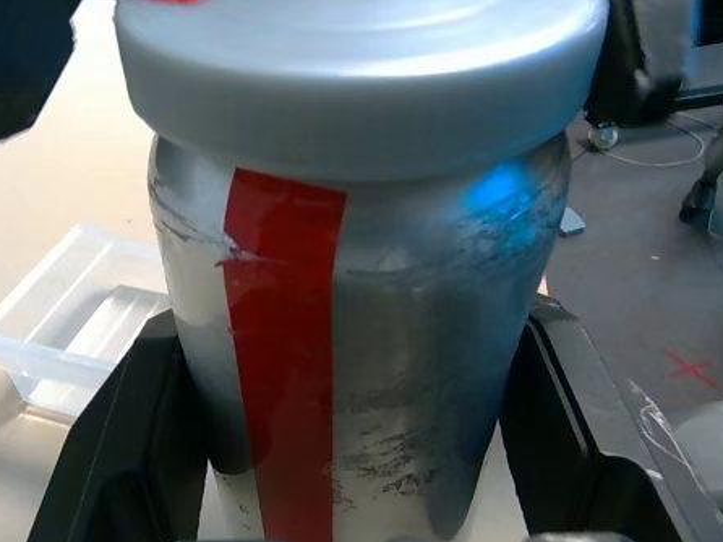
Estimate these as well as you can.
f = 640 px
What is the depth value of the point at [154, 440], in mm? 89mm
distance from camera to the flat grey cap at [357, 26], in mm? 70mm
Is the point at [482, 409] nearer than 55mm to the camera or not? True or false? false
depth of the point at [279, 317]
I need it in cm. 8.1cm
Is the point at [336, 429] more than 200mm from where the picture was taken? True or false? false
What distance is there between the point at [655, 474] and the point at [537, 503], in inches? 1.0in
